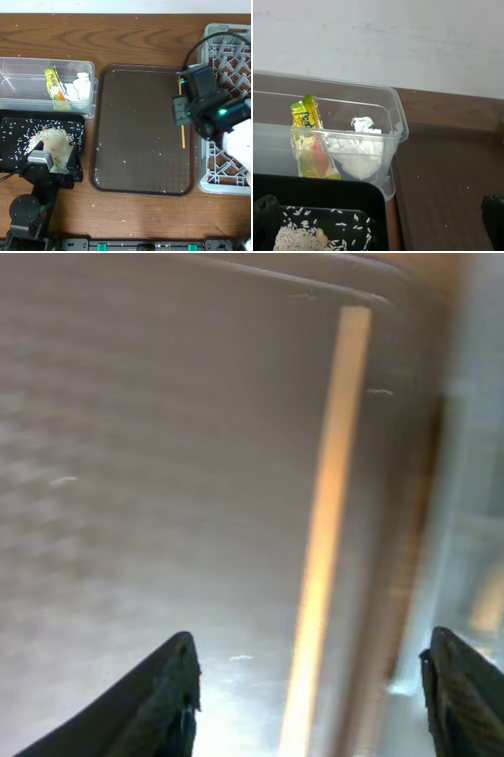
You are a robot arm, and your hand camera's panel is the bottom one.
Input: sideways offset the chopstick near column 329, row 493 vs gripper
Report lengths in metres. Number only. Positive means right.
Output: 0.012
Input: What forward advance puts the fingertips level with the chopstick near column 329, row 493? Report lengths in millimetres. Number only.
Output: 145
